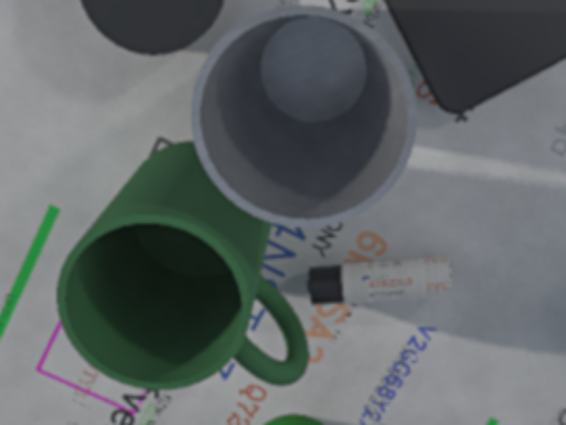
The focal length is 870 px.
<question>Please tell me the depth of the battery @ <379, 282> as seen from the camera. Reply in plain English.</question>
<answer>It's roughly 15.5 in from the lens.</answer>
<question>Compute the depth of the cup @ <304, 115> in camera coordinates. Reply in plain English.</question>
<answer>Around 15.2 in.</answer>
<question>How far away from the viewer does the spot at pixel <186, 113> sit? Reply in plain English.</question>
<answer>It's 15.5 in away.</answer>
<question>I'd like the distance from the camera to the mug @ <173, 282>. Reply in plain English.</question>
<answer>Its depth is about 15.8 in.</answer>
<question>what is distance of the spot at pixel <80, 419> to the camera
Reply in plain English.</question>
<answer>I'd estimate 17.6 in.</answer>
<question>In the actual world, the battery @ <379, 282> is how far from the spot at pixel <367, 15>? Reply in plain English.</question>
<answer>Just about 4.6 in.</answer>
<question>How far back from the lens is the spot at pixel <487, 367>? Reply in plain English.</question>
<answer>Around 16.7 in.</answer>
